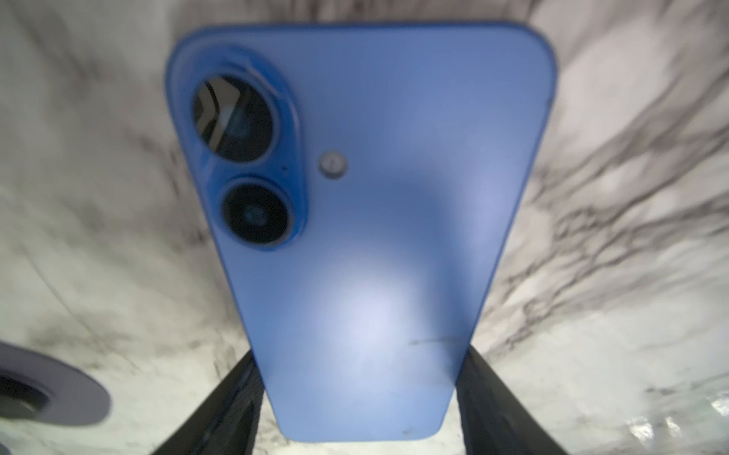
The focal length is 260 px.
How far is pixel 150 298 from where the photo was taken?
0.088 metres

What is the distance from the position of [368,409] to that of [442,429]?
0.253 ft

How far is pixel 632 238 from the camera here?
0.236 ft

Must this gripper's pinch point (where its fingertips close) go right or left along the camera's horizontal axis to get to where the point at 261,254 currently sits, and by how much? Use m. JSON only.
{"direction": "left", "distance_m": 0.022}

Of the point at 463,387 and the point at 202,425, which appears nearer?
the point at 202,425

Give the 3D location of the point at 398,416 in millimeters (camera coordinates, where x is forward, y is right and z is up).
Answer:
(103, 18, -75)

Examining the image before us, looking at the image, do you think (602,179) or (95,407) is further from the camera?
(95,407)

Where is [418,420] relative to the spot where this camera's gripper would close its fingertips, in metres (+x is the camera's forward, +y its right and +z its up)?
(0.011, 0.028, -0.028)

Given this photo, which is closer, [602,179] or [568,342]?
[602,179]

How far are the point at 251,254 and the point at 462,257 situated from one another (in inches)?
2.04

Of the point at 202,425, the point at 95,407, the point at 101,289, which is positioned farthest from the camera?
the point at 95,407

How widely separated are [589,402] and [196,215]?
190 mm

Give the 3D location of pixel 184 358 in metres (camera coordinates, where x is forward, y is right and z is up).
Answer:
(0.108, -0.072, -0.056)

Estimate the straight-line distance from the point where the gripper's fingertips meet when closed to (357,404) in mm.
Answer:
17

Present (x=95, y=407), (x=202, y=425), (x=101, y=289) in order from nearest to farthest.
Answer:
(x=202, y=425)
(x=101, y=289)
(x=95, y=407)

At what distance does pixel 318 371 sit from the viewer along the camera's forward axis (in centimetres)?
8.7

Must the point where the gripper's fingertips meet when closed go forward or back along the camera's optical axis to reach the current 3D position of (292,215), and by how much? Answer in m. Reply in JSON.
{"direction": "back", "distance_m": 0.039}

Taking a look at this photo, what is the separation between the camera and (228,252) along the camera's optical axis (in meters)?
0.062

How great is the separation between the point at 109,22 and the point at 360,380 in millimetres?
108

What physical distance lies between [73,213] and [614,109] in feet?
0.440

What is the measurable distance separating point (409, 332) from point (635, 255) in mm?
70

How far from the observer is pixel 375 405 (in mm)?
99

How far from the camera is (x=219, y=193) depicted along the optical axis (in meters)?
0.053

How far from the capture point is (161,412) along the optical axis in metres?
0.138

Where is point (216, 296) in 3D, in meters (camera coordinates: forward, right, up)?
(0.087, -0.047, -0.025)

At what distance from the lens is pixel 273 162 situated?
0.164 ft

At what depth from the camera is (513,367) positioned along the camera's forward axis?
0.359 feet
